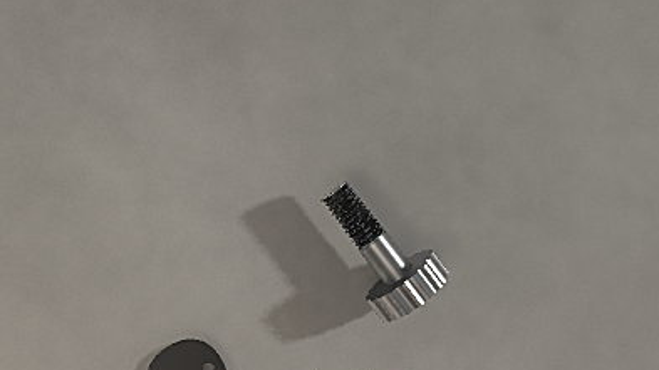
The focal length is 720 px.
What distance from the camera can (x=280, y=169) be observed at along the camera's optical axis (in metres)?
0.26

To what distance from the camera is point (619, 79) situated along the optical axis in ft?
0.94

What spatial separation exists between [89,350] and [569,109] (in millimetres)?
198

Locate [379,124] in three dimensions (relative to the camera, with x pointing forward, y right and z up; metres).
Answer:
(0.267, 0.018, 0.022)

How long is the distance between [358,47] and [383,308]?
9.6 centimetres

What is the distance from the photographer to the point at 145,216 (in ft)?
0.82

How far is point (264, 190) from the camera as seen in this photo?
258mm

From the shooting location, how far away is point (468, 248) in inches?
10.67

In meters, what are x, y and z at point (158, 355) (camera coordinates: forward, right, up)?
(0.245, -0.059, -0.059)

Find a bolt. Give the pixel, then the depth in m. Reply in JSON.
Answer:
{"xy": [386, 258], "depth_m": 0.244}

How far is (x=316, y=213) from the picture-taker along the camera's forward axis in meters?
0.26

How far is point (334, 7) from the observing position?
0.874 ft

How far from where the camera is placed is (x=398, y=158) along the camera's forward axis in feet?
0.88

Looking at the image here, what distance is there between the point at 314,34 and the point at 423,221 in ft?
0.26
